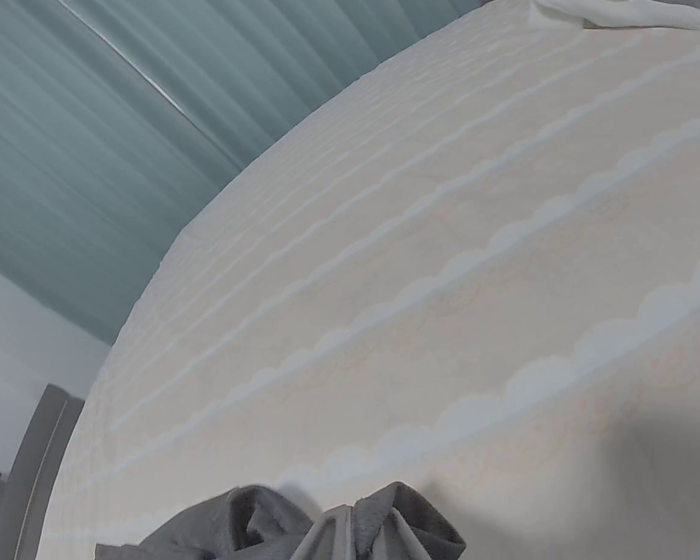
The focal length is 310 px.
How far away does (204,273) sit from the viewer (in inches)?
19.12

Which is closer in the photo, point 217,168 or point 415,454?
point 415,454

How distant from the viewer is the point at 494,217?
170 millimetres

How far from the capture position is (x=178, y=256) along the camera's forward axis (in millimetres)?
829

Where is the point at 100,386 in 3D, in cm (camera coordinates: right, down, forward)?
(-58.0, 21.9, 58.0)

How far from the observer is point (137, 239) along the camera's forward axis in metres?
1.588

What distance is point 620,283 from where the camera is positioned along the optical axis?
101 mm

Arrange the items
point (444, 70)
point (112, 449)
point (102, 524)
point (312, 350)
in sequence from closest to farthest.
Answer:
point (312, 350), point (102, 524), point (112, 449), point (444, 70)

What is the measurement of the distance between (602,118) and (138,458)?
48.2cm

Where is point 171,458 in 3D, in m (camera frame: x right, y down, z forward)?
(-0.148, 0.138, 0.206)

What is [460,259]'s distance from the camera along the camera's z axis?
0.163m

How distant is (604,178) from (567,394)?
0.401ft

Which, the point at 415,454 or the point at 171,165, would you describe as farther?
the point at 171,165

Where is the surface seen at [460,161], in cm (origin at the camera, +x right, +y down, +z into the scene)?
(8.3, -9.3, 23.2)

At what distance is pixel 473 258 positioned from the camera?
0.520 feet

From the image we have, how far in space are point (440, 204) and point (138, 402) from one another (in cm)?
40.5

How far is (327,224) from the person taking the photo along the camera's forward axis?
297 mm

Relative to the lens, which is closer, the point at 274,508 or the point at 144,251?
the point at 274,508

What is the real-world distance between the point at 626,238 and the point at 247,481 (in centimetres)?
22.3

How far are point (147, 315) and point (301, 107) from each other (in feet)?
3.733

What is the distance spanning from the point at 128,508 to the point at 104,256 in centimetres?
190.0

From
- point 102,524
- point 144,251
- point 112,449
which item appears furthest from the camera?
point 144,251

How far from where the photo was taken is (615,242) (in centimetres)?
11.3
